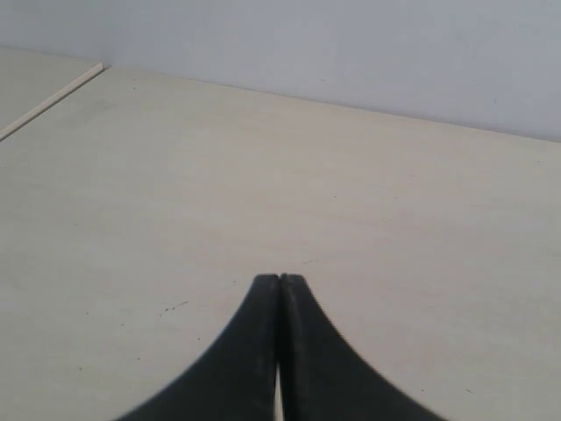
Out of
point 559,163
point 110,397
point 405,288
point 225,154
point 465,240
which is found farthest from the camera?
point 559,163

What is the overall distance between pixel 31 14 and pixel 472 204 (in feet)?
2.31

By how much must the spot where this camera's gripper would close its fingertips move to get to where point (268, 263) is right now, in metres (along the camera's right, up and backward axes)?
(-0.011, -0.031, -0.256)

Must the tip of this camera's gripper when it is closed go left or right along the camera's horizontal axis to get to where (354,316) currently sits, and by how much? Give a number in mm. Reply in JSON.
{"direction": "right", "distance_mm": 57}

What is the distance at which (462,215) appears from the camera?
0.46 m

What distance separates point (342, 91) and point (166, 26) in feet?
0.94

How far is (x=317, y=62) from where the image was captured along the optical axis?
0.65 meters

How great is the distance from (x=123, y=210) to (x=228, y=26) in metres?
0.36

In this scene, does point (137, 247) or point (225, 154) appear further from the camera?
point (225, 154)

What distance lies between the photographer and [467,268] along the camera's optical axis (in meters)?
0.40

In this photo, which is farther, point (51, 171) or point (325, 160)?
point (325, 160)

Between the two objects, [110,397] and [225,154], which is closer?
[110,397]

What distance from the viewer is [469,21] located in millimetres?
585

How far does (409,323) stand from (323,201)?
0.527ft

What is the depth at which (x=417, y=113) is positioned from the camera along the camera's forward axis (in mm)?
671

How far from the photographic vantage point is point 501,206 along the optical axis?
1.582 feet

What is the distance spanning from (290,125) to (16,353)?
1.354 feet

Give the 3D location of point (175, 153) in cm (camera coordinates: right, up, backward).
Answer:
(-12.2, 4.5, -51.0)

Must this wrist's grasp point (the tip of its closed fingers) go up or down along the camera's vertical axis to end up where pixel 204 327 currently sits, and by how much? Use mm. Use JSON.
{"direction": "down", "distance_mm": 68}

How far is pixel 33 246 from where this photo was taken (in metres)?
0.37

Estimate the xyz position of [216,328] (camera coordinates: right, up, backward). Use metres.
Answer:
(-0.046, -0.100, -0.316)

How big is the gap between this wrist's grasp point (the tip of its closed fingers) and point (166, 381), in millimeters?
199

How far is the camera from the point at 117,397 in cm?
26.9

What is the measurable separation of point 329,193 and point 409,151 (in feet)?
0.53

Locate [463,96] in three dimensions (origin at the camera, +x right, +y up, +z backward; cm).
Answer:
(27.3, 14.1, -64.5)

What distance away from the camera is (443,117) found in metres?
0.67

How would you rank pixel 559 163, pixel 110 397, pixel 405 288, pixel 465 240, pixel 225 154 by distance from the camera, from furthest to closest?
1. pixel 559 163
2. pixel 225 154
3. pixel 465 240
4. pixel 405 288
5. pixel 110 397
